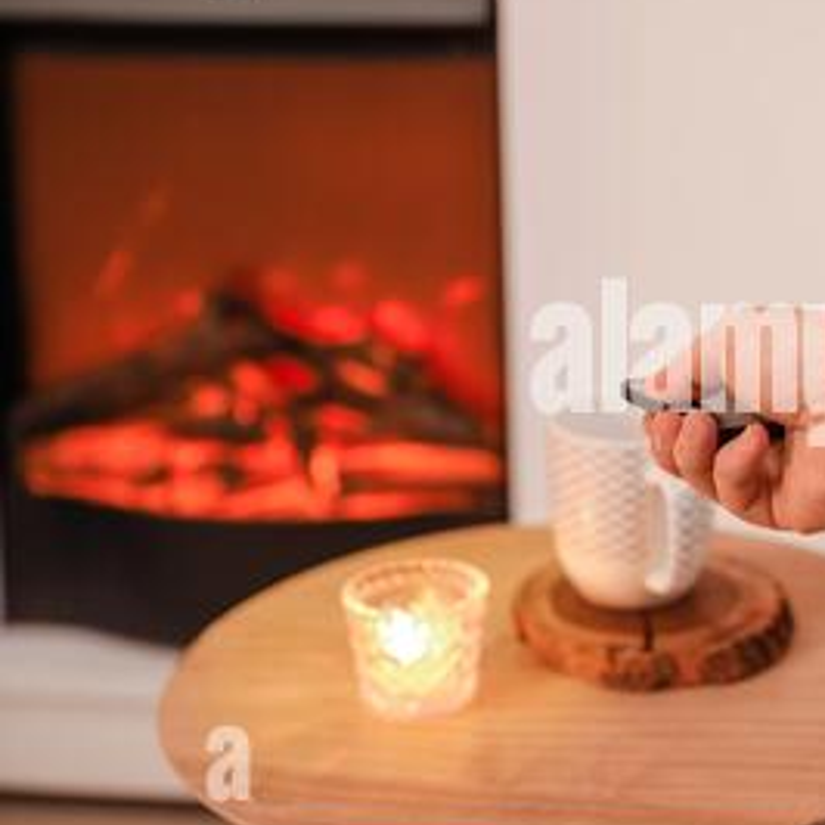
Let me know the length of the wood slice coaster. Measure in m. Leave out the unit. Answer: 0.15
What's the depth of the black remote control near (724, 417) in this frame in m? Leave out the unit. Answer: 1.49
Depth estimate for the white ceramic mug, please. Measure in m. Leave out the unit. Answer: 1.58
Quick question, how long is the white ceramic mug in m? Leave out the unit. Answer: 0.12
